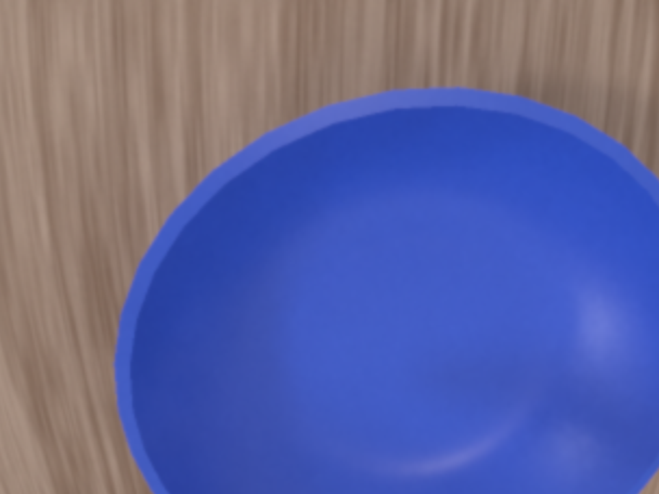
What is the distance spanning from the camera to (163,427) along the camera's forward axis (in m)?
0.133

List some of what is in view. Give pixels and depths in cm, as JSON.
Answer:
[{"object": "bowl", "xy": [412, 345], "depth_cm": 15.0}]

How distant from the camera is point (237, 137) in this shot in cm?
13.5

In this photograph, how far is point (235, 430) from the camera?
0.485 ft

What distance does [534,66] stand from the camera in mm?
131

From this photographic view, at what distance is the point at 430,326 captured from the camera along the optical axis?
14.8cm

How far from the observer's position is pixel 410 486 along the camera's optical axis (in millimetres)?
161

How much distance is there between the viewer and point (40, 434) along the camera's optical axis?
6.28 inches

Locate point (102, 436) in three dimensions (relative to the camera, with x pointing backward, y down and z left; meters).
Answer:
(-0.160, 0.046, 0.057)

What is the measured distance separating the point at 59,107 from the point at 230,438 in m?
0.079

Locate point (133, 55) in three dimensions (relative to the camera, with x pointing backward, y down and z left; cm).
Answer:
(-12.8, -3.7, 3.9)

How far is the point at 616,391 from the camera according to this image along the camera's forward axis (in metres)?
0.145
